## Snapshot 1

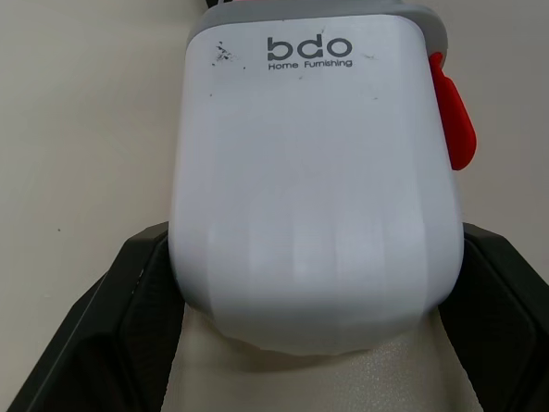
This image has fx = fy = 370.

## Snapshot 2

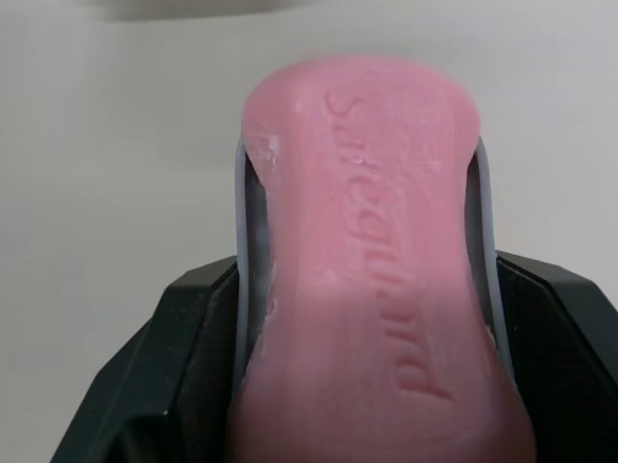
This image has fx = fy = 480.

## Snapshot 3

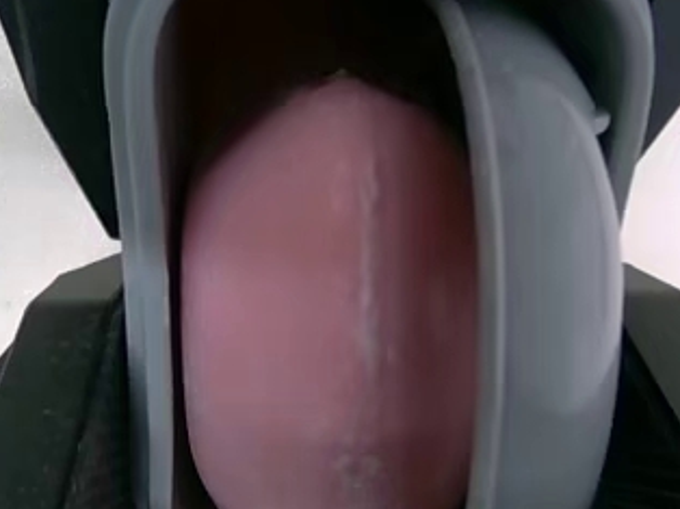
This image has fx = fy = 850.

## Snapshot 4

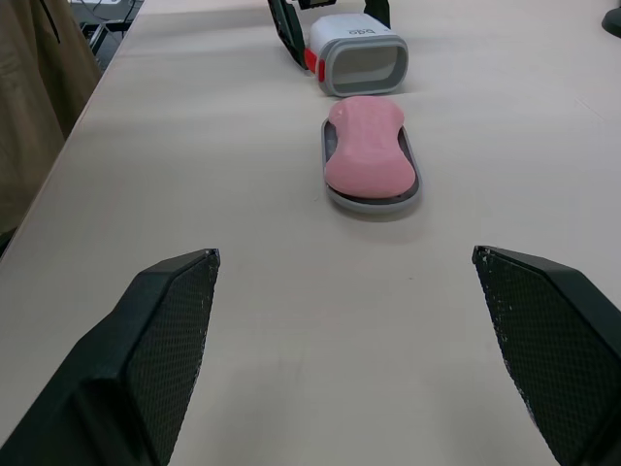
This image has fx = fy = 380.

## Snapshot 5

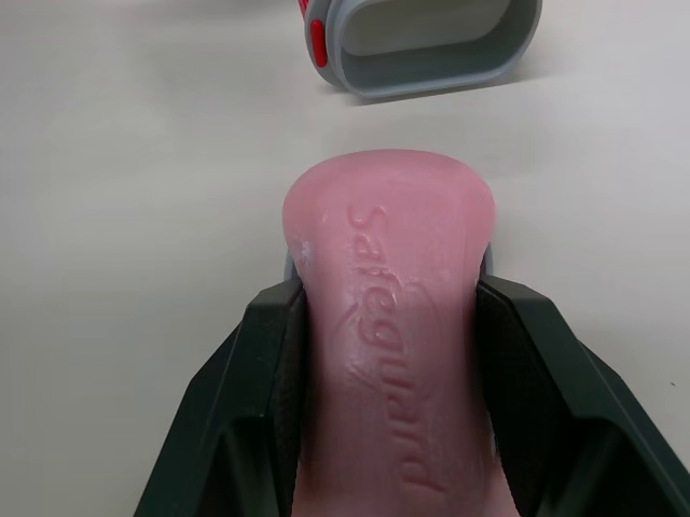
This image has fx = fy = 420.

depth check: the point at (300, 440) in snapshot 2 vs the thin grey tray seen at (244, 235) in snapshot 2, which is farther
The thin grey tray seen at (244, 235) in snapshot 2 is deeper.
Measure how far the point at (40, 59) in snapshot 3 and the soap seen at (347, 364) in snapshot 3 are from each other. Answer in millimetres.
Roughly 35mm.
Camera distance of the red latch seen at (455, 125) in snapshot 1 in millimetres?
Approximately 96mm.
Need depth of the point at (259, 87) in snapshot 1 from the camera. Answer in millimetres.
About 84mm.
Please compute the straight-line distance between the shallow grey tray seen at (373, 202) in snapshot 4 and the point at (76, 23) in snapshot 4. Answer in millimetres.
approx 704mm
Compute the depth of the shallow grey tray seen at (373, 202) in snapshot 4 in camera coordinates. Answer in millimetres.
The camera is 205mm from the shallow grey tray seen at (373, 202) in snapshot 4.
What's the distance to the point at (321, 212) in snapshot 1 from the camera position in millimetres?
I'd estimate 70mm.
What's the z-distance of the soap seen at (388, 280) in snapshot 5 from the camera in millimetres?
About 77mm from the camera.
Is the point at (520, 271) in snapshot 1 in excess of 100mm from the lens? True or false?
false
